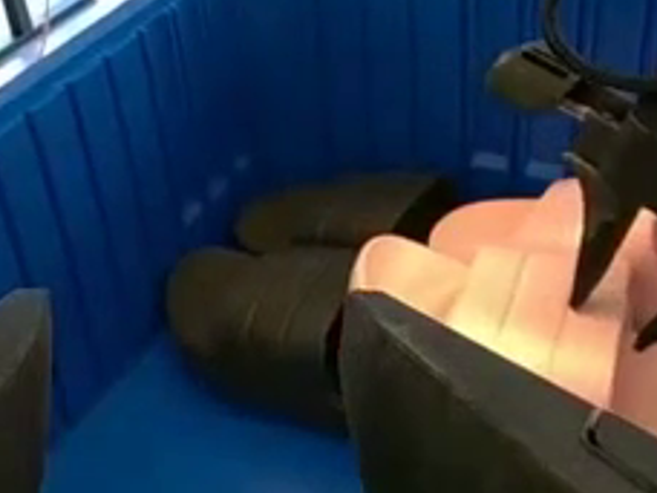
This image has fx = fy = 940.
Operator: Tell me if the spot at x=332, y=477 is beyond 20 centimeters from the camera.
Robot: Yes
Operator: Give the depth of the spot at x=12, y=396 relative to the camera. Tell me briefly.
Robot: 7.7 centimeters from the camera.
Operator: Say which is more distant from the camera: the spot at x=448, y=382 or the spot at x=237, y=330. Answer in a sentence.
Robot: I'd go with the spot at x=237, y=330.
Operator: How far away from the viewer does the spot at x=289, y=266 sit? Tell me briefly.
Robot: 53.8 centimeters or so.
